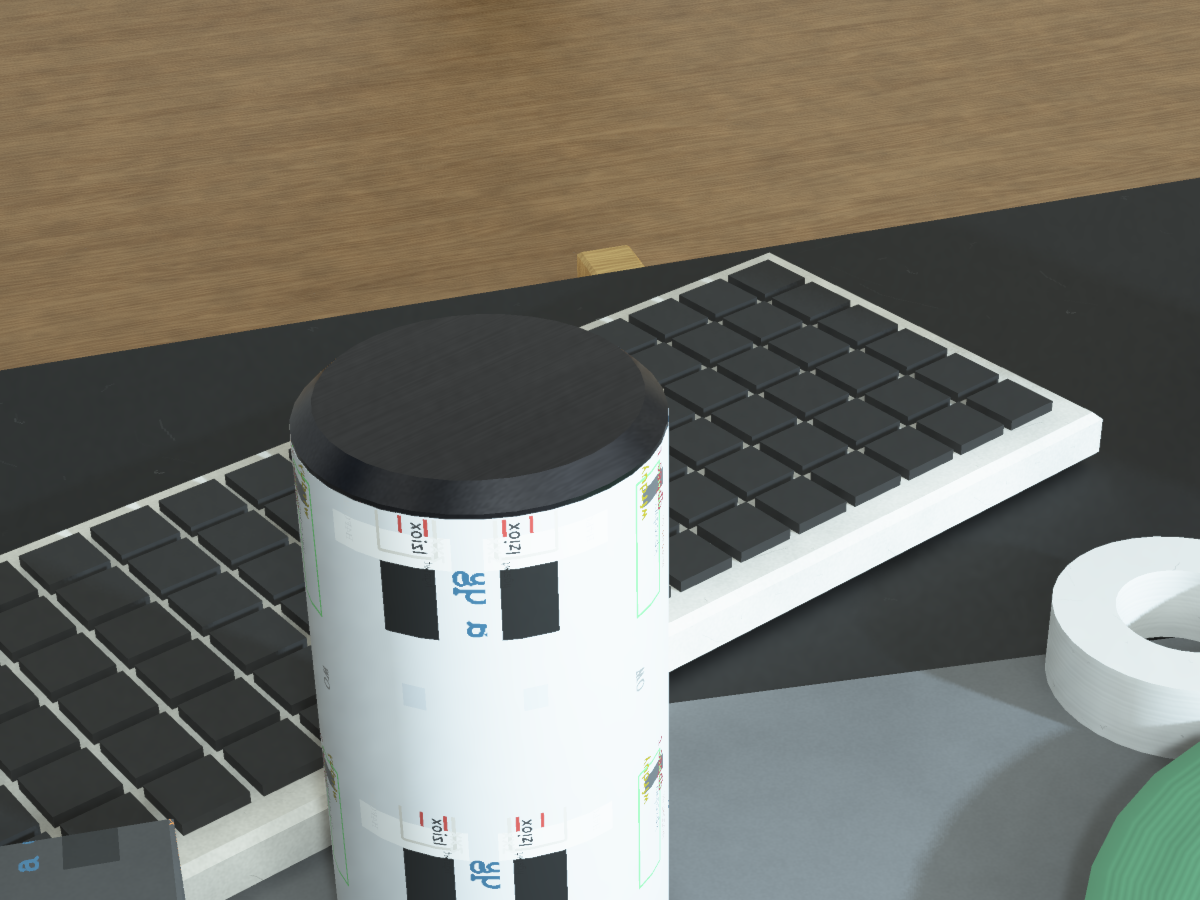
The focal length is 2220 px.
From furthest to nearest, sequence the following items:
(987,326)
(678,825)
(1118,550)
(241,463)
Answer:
1. (987,326)
2. (241,463)
3. (1118,550)
4. (678,825)

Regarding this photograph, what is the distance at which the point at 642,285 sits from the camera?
2.261ft

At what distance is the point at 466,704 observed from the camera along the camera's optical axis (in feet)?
1.245

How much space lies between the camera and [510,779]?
388mm

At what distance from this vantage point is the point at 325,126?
10.248 ft

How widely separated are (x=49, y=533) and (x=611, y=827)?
0.228m

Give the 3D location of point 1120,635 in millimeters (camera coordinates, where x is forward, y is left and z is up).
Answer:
(495, -116, -41)

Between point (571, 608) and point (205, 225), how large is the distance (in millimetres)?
2549

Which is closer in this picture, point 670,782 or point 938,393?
point 670,782

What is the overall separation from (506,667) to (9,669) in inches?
6.53

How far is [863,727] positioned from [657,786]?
0.096m

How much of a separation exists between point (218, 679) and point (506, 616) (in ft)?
0.461

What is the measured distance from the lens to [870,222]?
2.830 m

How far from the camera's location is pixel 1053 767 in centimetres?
48.6

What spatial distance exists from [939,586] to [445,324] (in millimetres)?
189

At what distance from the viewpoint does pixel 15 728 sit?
47.6cm

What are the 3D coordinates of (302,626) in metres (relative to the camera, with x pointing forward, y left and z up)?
(0.510, 0.068, -0.041)

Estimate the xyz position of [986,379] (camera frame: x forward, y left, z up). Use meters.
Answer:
(0.599, -0.104, 0.019)

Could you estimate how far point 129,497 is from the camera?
0.589 metres

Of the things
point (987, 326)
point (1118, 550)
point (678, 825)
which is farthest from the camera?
point (987, 326)

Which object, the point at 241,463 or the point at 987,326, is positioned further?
the point at 987,326

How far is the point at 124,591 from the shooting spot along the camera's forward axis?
1.704 ft
